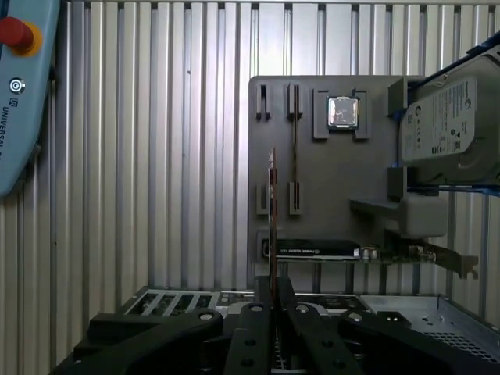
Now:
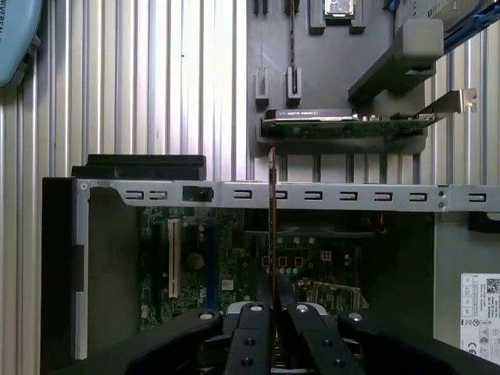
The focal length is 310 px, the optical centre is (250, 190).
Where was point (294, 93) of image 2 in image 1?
[295, 209]
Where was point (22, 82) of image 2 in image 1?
[22, 186]
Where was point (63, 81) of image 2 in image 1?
[63, 184]
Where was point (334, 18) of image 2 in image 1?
[338, 128]
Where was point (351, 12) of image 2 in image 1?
[355, 124]
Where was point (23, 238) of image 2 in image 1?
[24, 339]
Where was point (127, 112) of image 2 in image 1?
[128, 217]
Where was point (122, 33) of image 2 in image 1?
[122, 136]
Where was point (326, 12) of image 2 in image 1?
[330, 123]
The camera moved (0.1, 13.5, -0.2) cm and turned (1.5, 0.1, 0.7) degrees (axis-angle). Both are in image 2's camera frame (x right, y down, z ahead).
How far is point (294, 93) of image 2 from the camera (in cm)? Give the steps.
Same point in image 1: (295, 209)
Lens distortion: small
With the camera's turn undone = (295, 209) rotated by (-1.5, -0.1, -0.7) degrees = (295, 217)
Disparity in y = 217 - 93 = 124 px
Pixels from centre = 217 - 190 = 27 px
Depth = (focal length * move down - pixels from centre * move ahead) / disparity = (310 * 13.5 - 27 * (-0.2)) / 124 = (4185 - (-5.4)) / 124 = 4190.4 / 124 = 33.8 cm
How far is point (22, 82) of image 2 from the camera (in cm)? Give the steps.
Same point in image 1: (22, 186)
Lens distortion: small
With the camera's turn undone = (22, 186) rotated by (-1.5, -0.1, -0.7) degrees = (21, 197)
Disparity in y = 197 - 82 = 115 px
Pixels from centre = 197 - 190 = 7 px
Depth = (focal length * move down - pixels from centre * move ahead) / disparity = (310 * 13.5 - 7 * (-0.2)) / 115 = (4185 - (-1.4)) / 115 = 4186.4 / 115 = 36.4 cm
